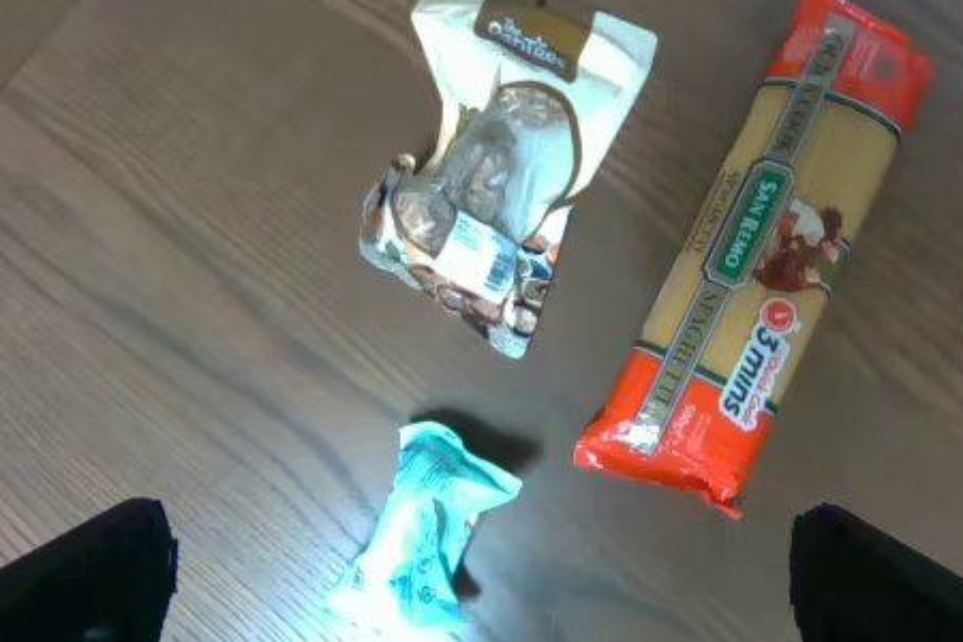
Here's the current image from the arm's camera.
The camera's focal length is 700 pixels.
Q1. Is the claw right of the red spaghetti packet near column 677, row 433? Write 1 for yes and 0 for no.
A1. 0

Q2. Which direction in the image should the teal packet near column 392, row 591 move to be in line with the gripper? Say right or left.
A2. Right.

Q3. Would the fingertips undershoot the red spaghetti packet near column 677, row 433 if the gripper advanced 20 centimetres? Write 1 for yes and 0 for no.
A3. 1

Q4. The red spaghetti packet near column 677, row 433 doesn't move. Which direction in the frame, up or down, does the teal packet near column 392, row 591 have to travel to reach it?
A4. Up.

